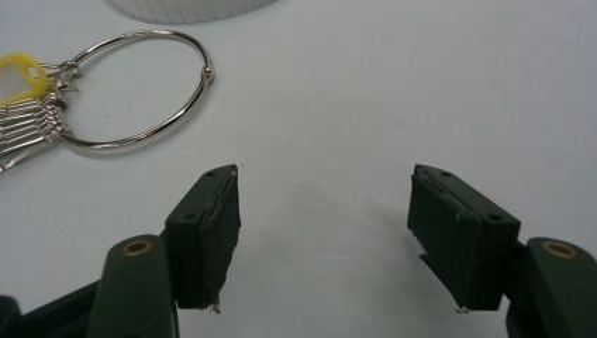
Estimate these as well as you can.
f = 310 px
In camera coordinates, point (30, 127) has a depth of 5.8 inches.
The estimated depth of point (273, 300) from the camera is 4.2 inches.
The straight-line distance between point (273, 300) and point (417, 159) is 3.2 inches.
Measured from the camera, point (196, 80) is 6.5 inches away.
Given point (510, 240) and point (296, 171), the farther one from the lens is point (296, 171).
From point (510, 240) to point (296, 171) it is 3.3 inches.
